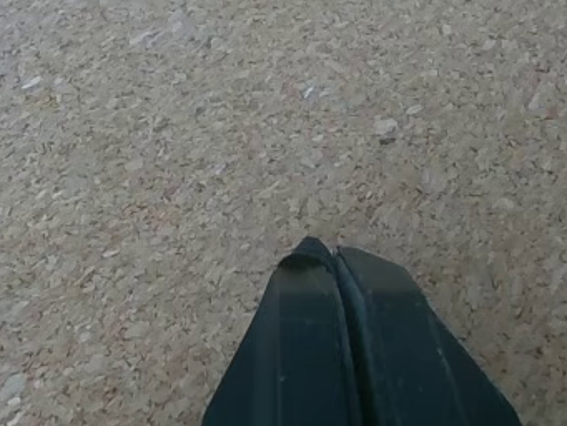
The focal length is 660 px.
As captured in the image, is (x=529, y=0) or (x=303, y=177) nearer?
(x=303, y=177)

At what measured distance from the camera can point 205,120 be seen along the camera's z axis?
0.130 m

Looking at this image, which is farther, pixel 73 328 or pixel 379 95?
pixel 379 95

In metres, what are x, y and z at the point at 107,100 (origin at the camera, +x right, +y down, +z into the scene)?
(-0.037, -0.024, 0.137)

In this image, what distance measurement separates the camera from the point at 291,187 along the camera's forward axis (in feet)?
0.387

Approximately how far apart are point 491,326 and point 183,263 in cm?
5.0

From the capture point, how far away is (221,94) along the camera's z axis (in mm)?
134

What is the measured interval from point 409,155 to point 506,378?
0.044 metres

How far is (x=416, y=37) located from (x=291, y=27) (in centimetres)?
2.7

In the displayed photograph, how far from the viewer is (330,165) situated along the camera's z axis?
0.120 meters

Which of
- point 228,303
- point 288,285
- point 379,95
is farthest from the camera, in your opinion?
point 379,95

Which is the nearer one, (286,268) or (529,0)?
(286,268)

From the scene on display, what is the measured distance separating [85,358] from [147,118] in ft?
0.168

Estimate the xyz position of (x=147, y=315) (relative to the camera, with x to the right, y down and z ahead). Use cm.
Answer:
(-2.2, 1.7, 10.6)

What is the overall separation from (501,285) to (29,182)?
88 millimetres

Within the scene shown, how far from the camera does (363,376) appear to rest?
6.8 cm

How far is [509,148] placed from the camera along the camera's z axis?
0.118 m

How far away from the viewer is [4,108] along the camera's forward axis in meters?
0.139

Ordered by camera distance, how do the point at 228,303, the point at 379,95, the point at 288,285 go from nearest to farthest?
the point at 288,285, the point at 228,303, the point at 379,95

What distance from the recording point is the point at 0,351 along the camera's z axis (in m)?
0.105

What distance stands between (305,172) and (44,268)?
49mm

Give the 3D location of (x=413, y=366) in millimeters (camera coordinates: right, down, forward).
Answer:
(13, 16, 68)

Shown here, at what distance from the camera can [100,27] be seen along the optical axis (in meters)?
0.152
